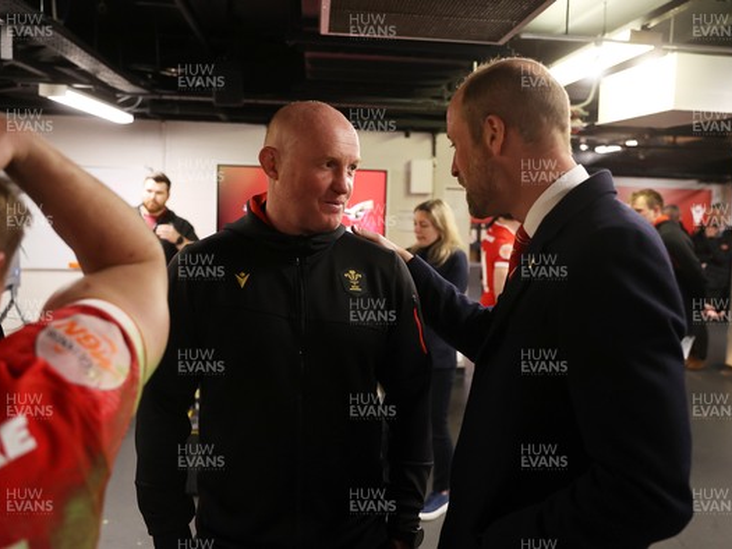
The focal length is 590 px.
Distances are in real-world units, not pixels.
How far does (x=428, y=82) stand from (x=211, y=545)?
15.3 ft

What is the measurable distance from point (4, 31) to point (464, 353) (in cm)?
319

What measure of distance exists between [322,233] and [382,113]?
5556mm

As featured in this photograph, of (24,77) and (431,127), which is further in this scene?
(431,127)

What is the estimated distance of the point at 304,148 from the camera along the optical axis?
1635mm

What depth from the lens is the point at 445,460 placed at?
3.64 m

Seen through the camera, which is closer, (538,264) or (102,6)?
(538,264)

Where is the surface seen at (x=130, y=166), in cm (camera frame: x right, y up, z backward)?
(-320, 147, -817)

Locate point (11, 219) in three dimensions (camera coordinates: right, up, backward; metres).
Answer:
(-0.42, 0.07, -0.72)

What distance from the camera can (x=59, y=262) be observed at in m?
8.13

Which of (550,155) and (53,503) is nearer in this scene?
(53,503)

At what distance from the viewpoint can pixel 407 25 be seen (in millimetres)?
2472

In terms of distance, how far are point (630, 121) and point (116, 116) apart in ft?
17.4

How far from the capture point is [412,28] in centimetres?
252

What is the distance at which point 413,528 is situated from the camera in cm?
162

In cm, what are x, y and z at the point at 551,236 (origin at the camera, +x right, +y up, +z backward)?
(38, 8, -121)

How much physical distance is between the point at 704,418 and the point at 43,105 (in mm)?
8639

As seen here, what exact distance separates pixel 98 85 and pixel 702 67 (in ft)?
17.1

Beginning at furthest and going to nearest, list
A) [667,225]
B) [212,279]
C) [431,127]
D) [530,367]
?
1. [431,127]
2. [667,225]
3. [212,279]
4. [530,367]

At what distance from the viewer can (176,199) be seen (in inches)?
322

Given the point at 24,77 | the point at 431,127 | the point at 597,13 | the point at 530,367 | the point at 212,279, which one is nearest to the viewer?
the point at 530,367

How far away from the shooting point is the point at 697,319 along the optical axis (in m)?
6.70

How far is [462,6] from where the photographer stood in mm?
2168
